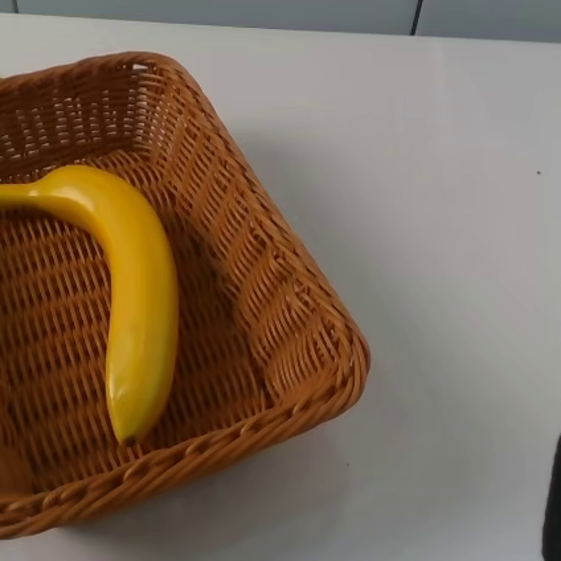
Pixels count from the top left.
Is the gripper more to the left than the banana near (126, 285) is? nope
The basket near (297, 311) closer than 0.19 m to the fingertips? nope
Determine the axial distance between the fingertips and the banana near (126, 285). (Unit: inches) approximately 11.2 in
